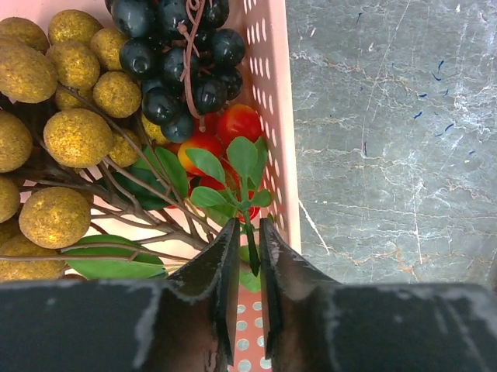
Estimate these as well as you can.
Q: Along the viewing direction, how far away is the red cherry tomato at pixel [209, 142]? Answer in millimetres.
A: 164 mm.
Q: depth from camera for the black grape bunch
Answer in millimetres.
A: 135 mm.
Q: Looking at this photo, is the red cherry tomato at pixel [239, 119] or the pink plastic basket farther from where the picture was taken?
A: The red cherry tomato.
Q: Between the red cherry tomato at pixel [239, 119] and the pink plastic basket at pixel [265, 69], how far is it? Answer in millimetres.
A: 32 mm.
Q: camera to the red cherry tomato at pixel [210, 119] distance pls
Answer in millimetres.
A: 164 mm.
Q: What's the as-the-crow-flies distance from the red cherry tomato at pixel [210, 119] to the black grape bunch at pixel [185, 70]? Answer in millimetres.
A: 33 mm.
